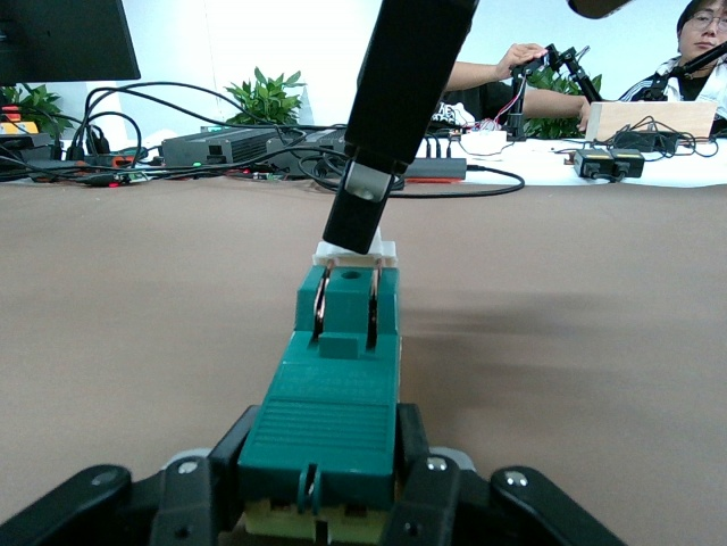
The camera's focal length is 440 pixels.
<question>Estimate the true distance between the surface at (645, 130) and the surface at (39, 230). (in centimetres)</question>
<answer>111.0</answer>
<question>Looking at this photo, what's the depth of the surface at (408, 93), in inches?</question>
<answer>6.3</answer>
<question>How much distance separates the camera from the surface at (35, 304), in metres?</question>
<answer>0.283</answer>
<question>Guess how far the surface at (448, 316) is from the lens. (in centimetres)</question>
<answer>25.9</answer>
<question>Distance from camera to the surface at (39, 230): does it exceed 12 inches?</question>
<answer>Yes.</answer>
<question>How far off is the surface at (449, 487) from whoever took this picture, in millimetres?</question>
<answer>106</answer>
